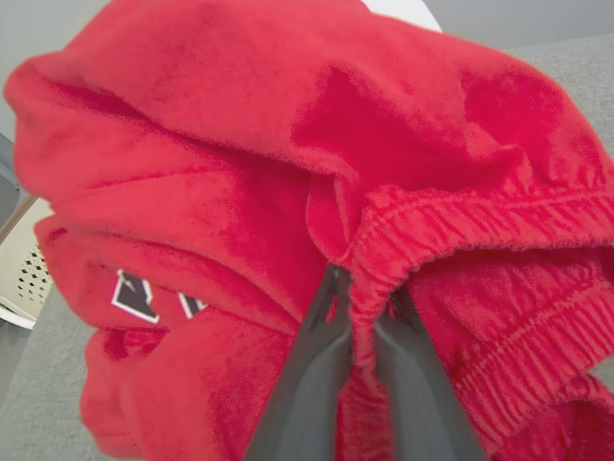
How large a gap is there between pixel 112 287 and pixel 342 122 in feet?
0.322

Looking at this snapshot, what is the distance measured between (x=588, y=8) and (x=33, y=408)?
60.0 cm

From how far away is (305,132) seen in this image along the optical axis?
0.337 feet

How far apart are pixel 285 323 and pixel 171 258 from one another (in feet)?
0.128

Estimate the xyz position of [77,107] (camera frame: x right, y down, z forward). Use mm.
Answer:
(-72, -39, 137)

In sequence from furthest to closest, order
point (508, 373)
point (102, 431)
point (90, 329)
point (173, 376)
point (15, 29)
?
point (15, 29), point (90, 329), point (102, 431), point (173, 376), point (508, 373)

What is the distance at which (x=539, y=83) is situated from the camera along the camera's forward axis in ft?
0.323

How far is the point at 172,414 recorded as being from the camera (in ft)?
0.356

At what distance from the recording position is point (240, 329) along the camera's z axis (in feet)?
0.391

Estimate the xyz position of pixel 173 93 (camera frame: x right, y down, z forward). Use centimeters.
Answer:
(-3.6, -3.8, 11.8)

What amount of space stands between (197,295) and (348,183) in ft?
0.185

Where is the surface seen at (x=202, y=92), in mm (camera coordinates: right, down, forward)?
(-28, -37, 114)

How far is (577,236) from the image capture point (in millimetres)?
87

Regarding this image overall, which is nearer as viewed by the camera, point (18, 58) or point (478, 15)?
point (478, 15)

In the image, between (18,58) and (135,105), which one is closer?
(135,105)

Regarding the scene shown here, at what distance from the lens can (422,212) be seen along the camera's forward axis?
89mm

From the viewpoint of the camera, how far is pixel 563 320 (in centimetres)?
9.0

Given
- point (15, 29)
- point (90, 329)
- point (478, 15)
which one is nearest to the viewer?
point (90, 329)

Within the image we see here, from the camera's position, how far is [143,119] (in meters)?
0.131

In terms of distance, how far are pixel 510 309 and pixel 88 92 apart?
141 mm

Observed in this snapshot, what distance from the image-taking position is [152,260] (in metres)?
0.126

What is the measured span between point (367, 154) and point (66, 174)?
95mm

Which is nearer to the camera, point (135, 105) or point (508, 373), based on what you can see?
point (508, 373)
